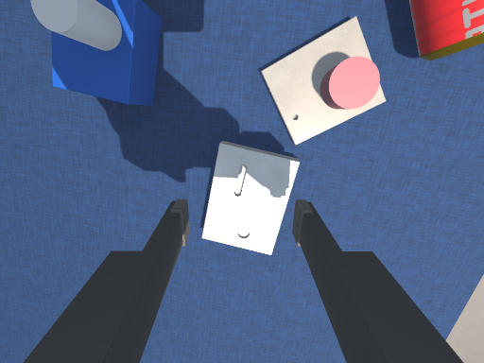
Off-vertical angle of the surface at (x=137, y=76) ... 0 degrees
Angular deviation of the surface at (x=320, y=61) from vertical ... 90 degrees
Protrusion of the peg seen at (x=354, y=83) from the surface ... 2.3 centimetres
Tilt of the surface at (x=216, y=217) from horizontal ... 0 degrees
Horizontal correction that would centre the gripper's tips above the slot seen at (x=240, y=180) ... 1.2 centimetres
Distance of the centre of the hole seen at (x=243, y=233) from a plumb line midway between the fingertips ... 3.6 centimetres
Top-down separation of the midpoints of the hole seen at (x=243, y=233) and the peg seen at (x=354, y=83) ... 13.3 centimetres
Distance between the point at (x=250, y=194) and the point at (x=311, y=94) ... 8.7 centimetres
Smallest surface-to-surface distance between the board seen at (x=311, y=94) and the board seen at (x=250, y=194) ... 1.1 centimetres
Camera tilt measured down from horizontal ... 72 degrees
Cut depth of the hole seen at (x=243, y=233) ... 0.3 centimetres
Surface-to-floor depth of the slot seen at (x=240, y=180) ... 0.4 centimetres
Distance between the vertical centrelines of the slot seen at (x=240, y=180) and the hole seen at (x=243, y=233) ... 4.6 centimetres
